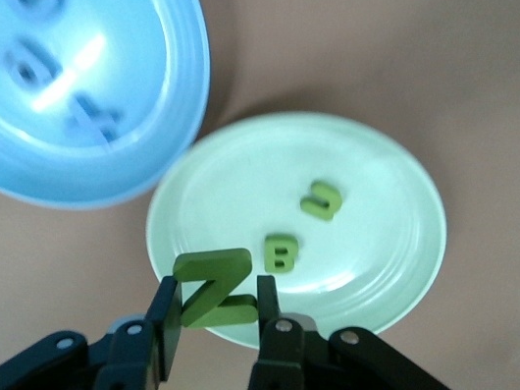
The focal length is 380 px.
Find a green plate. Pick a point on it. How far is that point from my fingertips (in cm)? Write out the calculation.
Where the fingertips would meet: at (218, 294), depth ≈ 16.4 cm
Green plate: at (366, 264), depth ≈ 28.3 cm
Ahead = object depth - fingertip depth = 28.3 - 16.4 = 11.9 cm
Right of the fingertips ≈ 10.3 cm
Down from the fingertips ≈ 2.2 cm
Total distance = √(ahead² + right² + down²) = √(11.9² + 10.3² + 2.2²) = 15.9 cm
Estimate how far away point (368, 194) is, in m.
0.26
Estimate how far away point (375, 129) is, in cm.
24.3
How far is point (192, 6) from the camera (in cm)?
19.9
